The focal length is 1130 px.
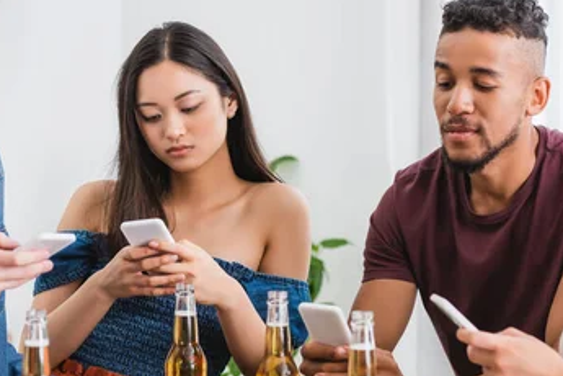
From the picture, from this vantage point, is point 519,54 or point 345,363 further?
point 519,54

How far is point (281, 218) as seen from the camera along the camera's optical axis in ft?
8.97

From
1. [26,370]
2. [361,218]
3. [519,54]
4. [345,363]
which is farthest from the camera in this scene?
[361,218]

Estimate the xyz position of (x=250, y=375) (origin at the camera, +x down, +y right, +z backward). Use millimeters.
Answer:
(425, -71, -2573)

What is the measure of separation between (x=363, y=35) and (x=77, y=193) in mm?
1948

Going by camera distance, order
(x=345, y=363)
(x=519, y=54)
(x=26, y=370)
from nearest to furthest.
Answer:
(x=26, y=370)
(x=345, y=363)
(x=519, y=54)

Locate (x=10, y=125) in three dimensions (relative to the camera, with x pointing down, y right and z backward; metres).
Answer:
(-0.25, -1.06, -4.45)

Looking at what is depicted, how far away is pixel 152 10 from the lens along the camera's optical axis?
5.05 m

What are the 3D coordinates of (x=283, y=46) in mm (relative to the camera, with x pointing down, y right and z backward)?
(-593, 7, -4788)

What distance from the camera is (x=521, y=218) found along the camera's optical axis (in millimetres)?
2482

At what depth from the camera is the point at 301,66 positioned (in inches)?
187

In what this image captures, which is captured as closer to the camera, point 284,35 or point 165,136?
point 165,136

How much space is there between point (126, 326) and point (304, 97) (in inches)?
89.2

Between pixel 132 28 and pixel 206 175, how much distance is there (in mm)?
2438

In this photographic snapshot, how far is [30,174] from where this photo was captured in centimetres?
456

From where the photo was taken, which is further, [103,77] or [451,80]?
[103,77]

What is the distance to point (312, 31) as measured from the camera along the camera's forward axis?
4.70 metres

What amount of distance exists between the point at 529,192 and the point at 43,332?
128cm

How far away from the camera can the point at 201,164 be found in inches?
107

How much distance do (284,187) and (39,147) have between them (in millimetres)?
2078

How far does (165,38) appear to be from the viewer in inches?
107

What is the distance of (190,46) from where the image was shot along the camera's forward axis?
8.91 ft

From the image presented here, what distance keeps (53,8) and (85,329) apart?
7.96 ft
